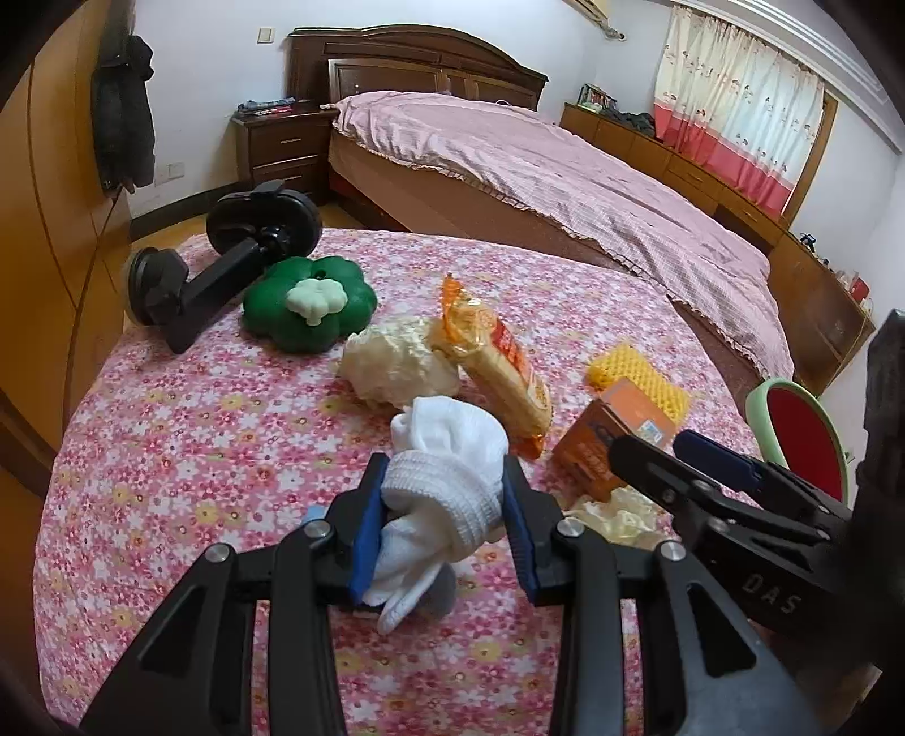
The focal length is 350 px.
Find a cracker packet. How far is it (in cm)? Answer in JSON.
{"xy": [498, 367], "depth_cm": 16.9}
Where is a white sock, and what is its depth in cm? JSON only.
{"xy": [447, 487], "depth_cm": 8.6}
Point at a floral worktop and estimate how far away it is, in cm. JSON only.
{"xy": [198, 453], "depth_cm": 14.7}
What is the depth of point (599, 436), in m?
0.157
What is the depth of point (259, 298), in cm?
20.0
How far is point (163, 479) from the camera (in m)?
0.131
